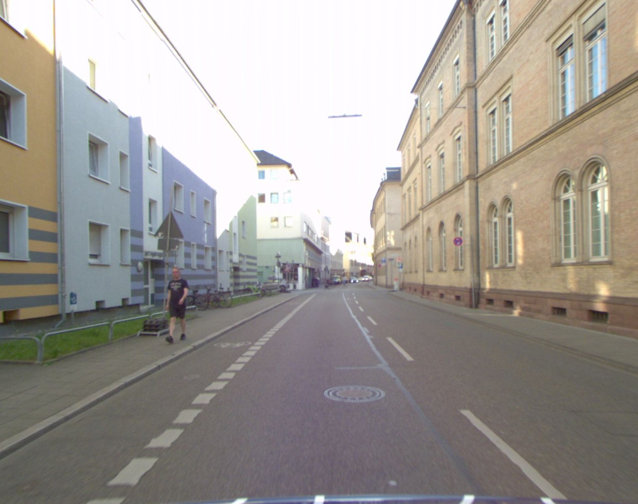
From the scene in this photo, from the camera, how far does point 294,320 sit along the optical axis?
670 inches

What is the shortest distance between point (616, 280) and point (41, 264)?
14479mm

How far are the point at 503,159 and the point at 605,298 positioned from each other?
7617mm

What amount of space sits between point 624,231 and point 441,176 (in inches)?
612

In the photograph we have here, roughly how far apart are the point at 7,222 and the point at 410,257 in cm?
3112

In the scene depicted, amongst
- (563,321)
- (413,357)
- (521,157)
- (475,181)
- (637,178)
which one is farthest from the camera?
(475,181)

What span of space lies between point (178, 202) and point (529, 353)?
17.8 metres

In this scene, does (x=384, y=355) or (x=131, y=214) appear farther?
(x=131, y=214)

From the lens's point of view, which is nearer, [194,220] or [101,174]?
[101,174]

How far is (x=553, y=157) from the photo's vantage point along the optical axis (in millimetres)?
13547

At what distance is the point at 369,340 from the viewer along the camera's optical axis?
1065cm

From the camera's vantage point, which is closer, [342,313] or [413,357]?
[413,357]

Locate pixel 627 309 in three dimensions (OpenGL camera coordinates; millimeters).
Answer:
(7158, -1364, -10144)

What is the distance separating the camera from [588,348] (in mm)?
9172

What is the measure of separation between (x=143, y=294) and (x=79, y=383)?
10.9 m

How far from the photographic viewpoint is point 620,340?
9701mm

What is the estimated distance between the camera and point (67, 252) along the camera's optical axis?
1262 centimetres

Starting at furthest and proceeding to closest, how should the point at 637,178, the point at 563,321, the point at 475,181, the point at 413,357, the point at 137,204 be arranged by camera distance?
the point at 475,181, the point at 137,204, the point at 563,321, the point at 637,178, the point at 413,357

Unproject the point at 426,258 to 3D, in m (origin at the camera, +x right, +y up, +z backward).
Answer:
(7.03, -0.46, -28.66)

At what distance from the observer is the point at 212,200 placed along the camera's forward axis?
87.7 feet

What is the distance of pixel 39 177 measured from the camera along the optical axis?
1158 cm

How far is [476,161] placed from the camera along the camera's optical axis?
19.9 meters

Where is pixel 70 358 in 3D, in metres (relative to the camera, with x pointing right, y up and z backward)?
(-4.83, -2.09, -8.52)
